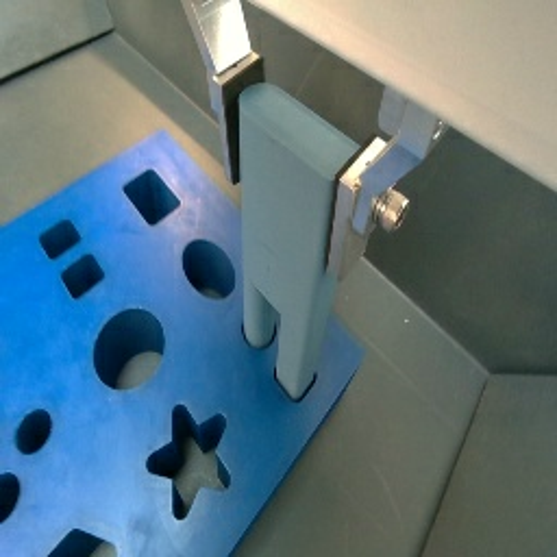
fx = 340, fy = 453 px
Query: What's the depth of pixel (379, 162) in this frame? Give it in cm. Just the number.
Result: 9.9
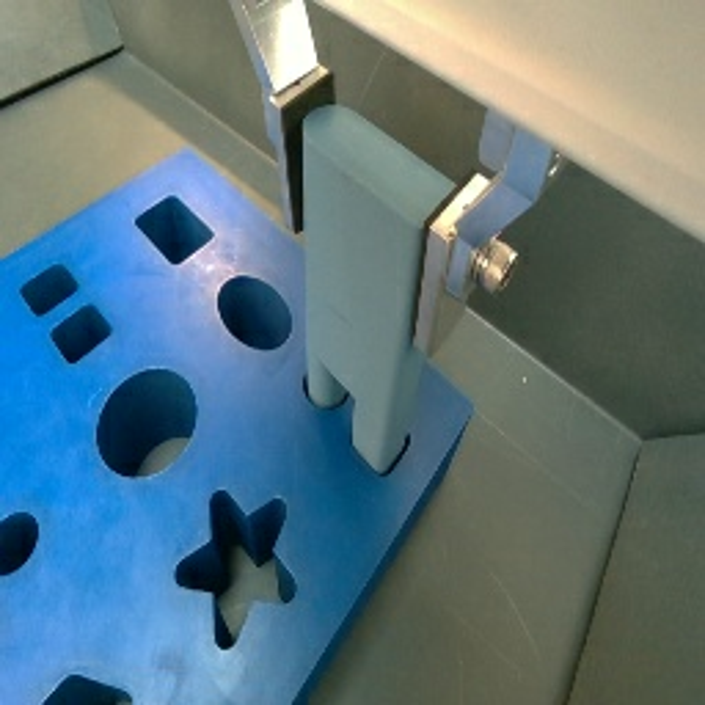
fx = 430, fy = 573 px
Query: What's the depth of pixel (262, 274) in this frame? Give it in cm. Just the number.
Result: 24.3
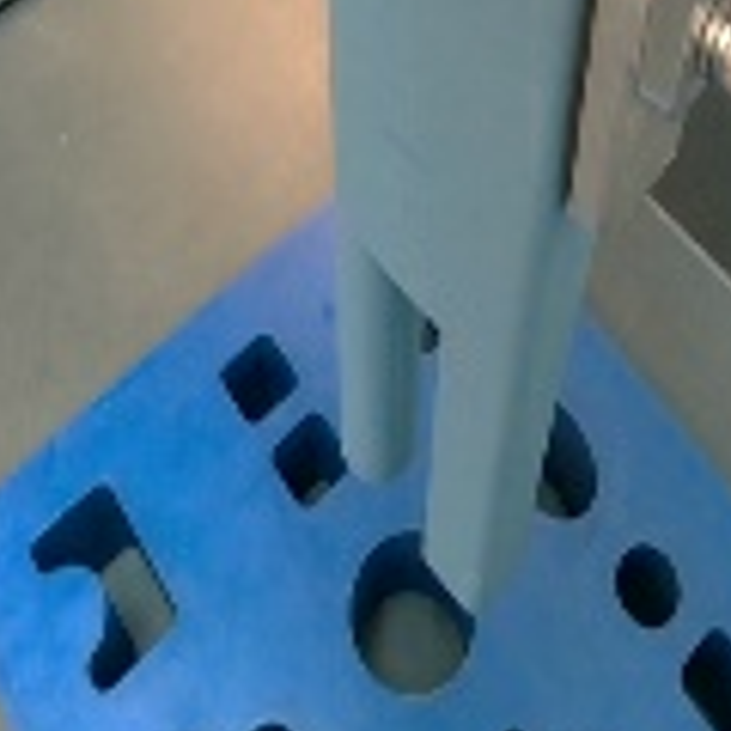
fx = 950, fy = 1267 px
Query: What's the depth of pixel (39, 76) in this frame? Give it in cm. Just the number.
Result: 48.9
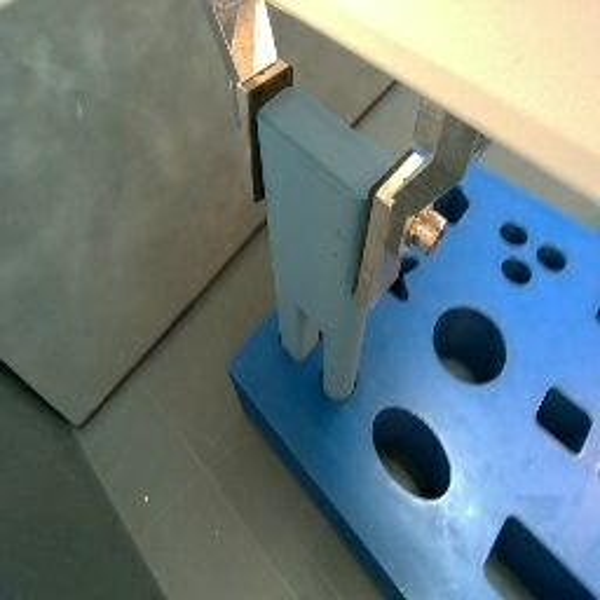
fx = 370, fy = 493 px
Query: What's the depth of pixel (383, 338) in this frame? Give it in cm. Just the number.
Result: 23.5
